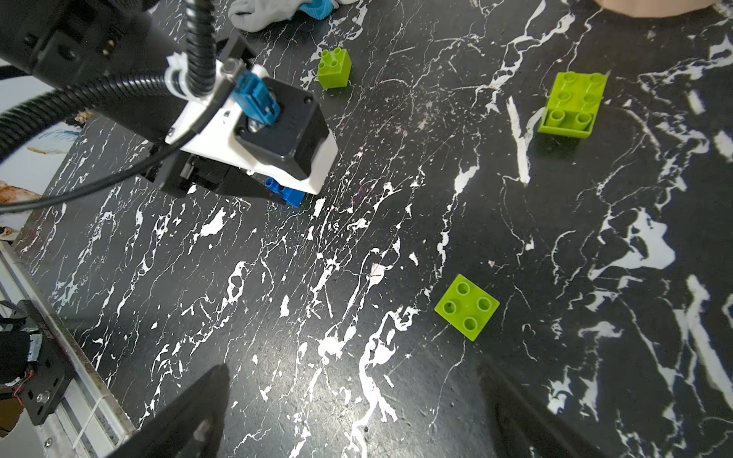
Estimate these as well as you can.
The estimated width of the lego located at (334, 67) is 1.5 in.
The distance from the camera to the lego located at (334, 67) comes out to 11.4 in.
